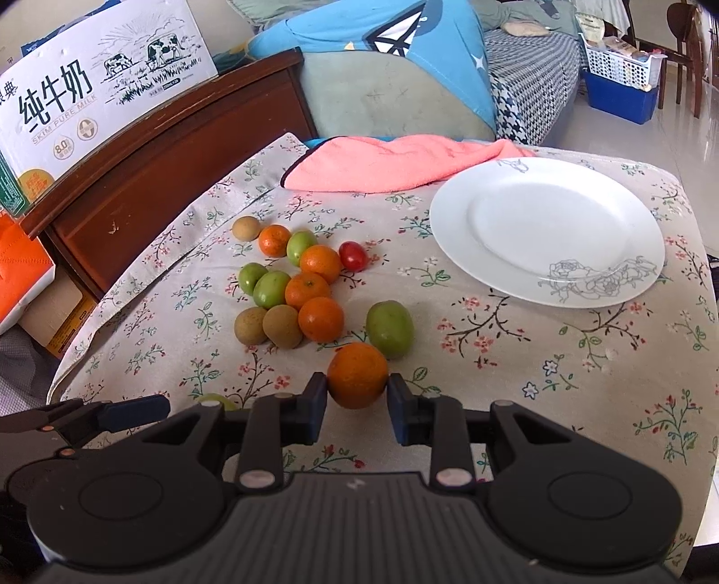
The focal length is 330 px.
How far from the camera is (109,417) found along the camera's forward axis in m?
0.15

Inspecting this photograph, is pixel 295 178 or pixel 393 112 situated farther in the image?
pixel 393 112

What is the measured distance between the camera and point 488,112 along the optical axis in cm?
37.6

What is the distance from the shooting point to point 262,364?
8.81 inches

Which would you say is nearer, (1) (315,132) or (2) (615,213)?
(2) (615,213)

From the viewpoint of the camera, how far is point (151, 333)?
0.955 ft

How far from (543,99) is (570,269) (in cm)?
71.2

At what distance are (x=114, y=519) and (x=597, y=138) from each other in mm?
1508

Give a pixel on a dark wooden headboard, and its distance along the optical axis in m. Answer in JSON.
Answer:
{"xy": [179, 134], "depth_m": 0.362}

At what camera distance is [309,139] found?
550 millimetres

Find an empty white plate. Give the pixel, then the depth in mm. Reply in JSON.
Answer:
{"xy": [545, 229], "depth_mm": 233}

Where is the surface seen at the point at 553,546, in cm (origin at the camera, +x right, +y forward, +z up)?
(3.1, 3.4, -3.8)

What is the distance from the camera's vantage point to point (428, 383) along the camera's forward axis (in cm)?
18.1

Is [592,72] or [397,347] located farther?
[592,72]

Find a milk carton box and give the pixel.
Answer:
(90, 90)

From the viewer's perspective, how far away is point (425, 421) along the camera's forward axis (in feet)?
0.31

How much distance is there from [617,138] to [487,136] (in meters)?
1.09

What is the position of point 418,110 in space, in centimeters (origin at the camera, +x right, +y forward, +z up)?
(9.2, 42.1, 27.8)

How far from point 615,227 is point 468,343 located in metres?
0.17

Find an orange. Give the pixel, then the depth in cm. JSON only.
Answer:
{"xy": [357, 375], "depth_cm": 13.5}

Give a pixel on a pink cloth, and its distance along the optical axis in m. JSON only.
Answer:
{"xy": [396, 162], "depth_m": 0.336}

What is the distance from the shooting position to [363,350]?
0.14 m

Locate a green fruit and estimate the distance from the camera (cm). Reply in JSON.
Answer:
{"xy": [389, 329], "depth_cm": 18.8}
